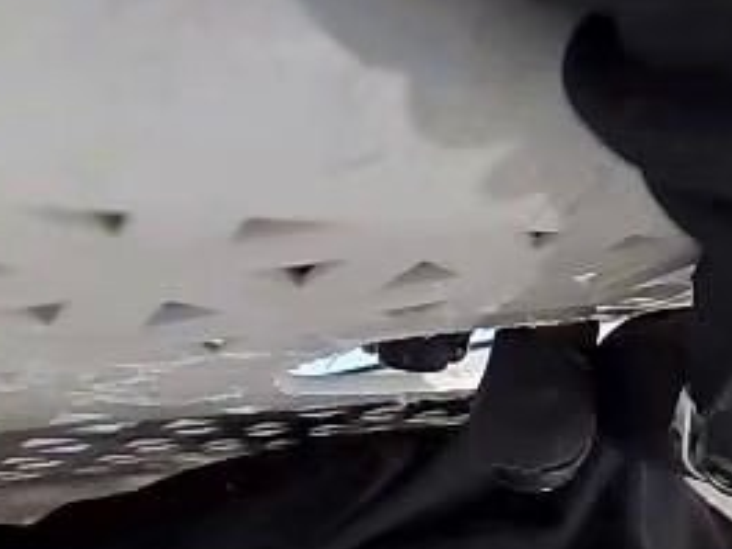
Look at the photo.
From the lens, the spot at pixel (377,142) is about 0.06 m away.
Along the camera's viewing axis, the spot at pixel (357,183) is 0.07 m out.
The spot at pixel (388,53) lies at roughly 0.06 m from the camera.
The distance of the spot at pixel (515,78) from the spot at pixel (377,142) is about 0.01 m.
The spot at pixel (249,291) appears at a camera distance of 0.08 m.
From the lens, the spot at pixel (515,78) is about 0.06 m away.
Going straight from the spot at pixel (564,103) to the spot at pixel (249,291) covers 0.04 m.
